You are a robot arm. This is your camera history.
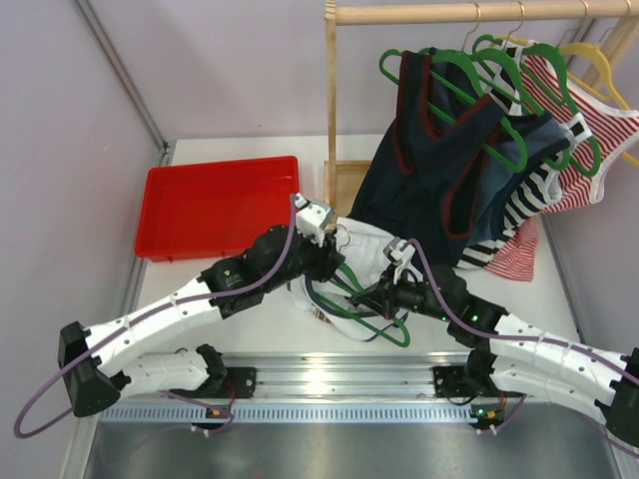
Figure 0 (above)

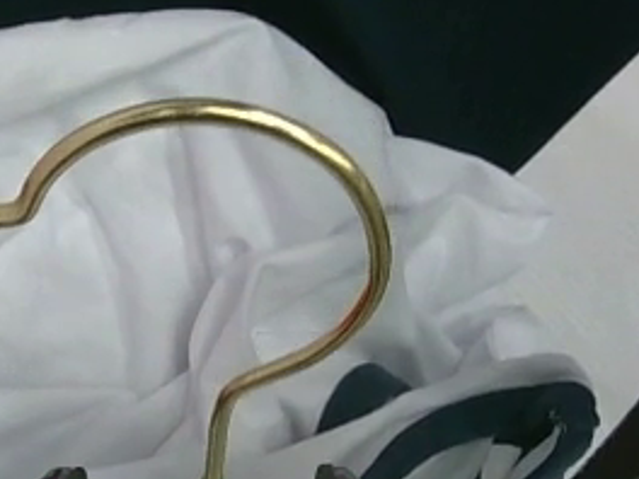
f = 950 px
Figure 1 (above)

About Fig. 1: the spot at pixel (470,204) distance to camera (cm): 36.9
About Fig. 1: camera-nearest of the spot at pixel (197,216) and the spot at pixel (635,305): spot at pixel (197,216)
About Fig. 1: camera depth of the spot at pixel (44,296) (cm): 31.2
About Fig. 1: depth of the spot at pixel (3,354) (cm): 31.0
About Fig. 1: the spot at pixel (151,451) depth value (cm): 31.0
